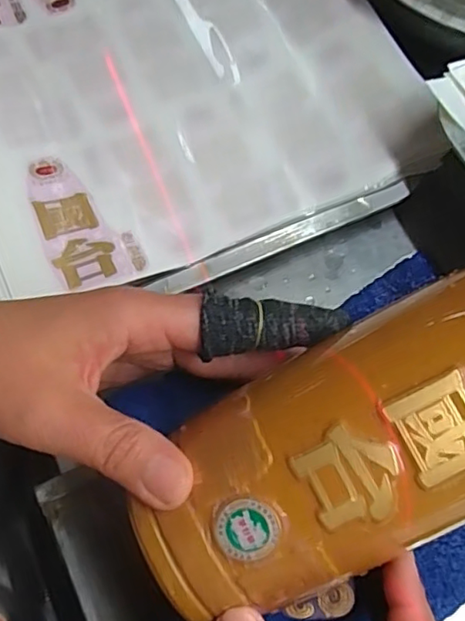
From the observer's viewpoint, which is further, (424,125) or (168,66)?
(168,66)

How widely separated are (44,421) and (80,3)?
324 mm

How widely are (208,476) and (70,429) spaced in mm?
49

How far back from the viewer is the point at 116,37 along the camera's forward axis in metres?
0.401

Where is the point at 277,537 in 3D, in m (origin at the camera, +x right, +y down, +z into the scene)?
(0.015, 0.075, 0.188)

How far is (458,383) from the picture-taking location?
0.182m

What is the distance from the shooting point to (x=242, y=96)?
0.381 meters

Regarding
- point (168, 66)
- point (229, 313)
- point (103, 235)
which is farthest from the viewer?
point (168, 66)

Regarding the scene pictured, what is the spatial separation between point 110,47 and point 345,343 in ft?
0.931

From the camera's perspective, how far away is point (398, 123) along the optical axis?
1.174 feet

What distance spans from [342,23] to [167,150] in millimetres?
142

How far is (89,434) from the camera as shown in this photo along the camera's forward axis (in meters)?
0.197

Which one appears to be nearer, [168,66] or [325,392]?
[325,392]

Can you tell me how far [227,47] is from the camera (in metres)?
0.391

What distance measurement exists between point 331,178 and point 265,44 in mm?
105

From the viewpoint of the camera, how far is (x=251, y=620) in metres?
0.196

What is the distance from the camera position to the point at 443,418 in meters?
0.181

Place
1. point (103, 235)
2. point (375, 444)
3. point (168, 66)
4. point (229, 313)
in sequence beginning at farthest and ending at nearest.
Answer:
point (168, 66), point (103, 235), point (229, 313), point (375, 444)

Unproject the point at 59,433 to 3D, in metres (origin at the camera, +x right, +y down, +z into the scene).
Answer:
(-0.058, 0.042, 0.198)

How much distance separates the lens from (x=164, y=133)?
37.3cm

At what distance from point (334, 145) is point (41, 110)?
0.591 ft

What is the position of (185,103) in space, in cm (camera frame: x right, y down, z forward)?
(-2.9, -12.8, 38.0)

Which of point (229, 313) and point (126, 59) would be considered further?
point (126, 59)
